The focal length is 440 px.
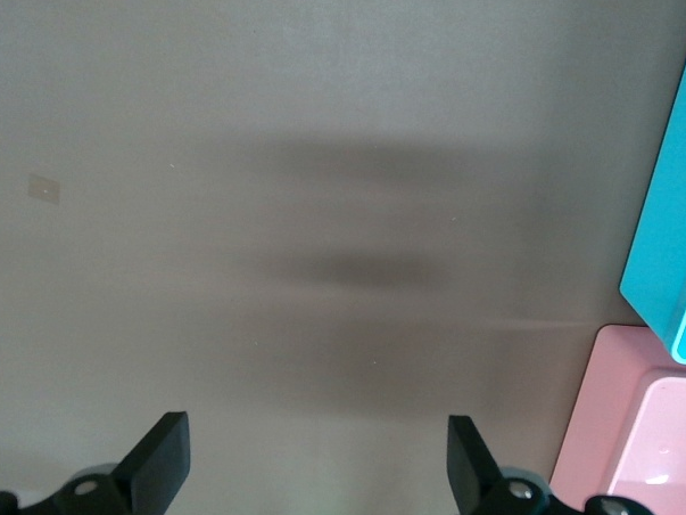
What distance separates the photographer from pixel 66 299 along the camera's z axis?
460 mm

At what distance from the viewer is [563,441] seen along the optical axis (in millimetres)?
486

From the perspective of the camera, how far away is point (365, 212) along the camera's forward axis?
1.335ft

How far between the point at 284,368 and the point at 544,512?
15.65 inches

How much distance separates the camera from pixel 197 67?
1.217 feet

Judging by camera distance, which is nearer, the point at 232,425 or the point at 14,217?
the point at 14,217

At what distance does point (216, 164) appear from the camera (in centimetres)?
39.9

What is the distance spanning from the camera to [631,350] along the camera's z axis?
380 mm

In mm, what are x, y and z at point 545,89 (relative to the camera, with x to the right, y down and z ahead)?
(167, -139, 360)

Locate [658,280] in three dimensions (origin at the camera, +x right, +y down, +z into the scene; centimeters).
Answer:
(26.0, 1.9, 35.4)

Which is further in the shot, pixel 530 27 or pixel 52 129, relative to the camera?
pixel 52 129

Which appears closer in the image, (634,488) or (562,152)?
(562,152)

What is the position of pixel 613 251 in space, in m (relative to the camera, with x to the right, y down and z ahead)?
(0.254, -0.006, 0.404)

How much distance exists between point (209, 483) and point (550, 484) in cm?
41.3

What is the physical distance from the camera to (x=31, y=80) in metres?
0.383

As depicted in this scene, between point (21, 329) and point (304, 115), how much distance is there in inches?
15.14

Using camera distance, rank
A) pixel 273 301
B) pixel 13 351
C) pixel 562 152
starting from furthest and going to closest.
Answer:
pixel 13 351
pixel 273 301
pixel 562 152

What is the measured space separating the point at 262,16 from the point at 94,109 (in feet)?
0.553

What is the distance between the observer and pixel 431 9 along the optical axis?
0.345 meters

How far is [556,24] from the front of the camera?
0.343 meters

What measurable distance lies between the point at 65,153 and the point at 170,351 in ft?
0.717

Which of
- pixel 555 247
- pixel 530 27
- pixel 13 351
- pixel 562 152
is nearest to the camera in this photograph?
pixel 530 27

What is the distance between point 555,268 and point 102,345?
0.475 metres
